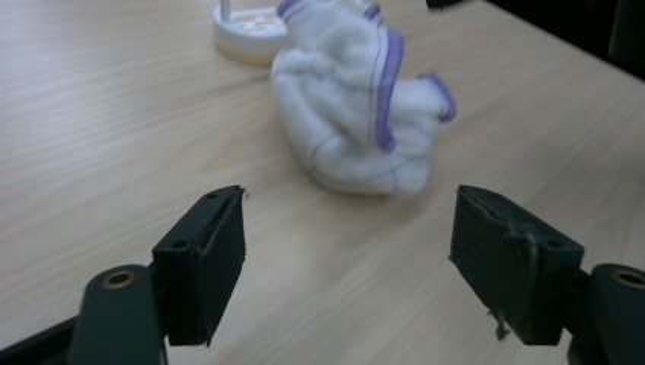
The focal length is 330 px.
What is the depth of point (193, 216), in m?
0.079
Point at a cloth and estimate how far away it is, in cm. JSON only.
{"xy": [364, 117], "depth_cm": 16.5}
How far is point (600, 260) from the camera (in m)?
0.208
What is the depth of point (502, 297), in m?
0.075
